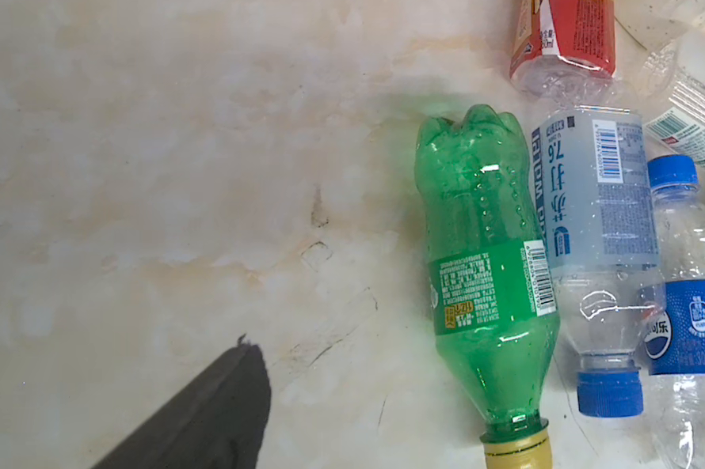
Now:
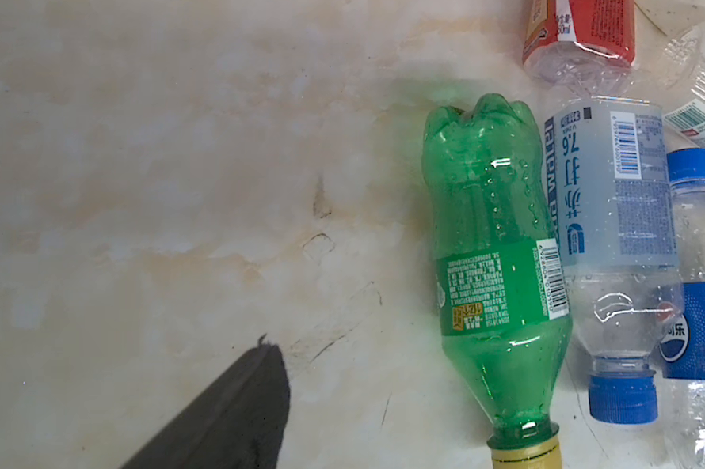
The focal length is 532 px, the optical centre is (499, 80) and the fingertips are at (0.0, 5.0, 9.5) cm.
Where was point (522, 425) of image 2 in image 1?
[513, 419]
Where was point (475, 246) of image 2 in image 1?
[466, 248]
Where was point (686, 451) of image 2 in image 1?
[673, 447]
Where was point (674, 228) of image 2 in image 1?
[655, 230]
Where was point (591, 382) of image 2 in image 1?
[579, 380]
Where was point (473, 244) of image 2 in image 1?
[463, 246]
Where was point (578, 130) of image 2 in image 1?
[563, 138]
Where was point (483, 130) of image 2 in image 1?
[472, 139]
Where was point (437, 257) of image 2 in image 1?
[430, 260]
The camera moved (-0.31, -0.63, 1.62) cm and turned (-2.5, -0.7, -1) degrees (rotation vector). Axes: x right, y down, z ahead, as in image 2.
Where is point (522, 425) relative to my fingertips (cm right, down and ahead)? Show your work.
Same point in image 1: (513, 419)
Lens distortion: small
With the camera's turn undone = (513, 419) rotated by (2.5, 0.7, 1) degrees = (513, 388)
Parallax in y = 388 - 425 = -37 px
Pixels from centre = 388 - 80 = 308 px
Depth = (focal length * move down - pixels from centre * move ahead) / parallax = (532 * (-0.63) - 308 * 1.62) / (-37) = (-335.16 - 498.96) / (-37) = -834.12 / (-37) = 22.5 cm
Right of the camera ~ 0.9 cm
Down from the camera ~ 13.7 cm
From the fingertips = (right, down, depth) - fingertips = (0.9, 13.7, 22.5) - (0.0, 5.0, 9.5) = (0.9, 8.7, 13.0) cm
If I closed now, would that point be between the fingertips? no
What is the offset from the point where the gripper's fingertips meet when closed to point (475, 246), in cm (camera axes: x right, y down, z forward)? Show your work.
Same point in image 1: (466, 248)
Lens distortion: small
With the camera's turn undone = (466, 248) rotated by (2.5, 0.7, 1) degrees = (470, 222)
Parallax in y = 222 - 246 = -24 px
Pixels from centre = 222 - 80 = 142 px
Depth = (focal length * move down - pixels from centre * move ahead) / parallax = (532 * (-0.63) - 142 * 1.62) / (-24) = (-335.16 - 230.04) / (-24) = -565.2 / (-24) = 23.6 cm
Right of the camera ~ -1.1 cm
Down from the camera ~ 6.9 cm
From the fingertips = (right, down, depth) - fingertips = (-1.1, 6.9, 23.6) - (0.0, 5.0, 9.5) = (-1.1, 1.9, 14.1) cm
If I closed now, would that point be between the fingertips? no
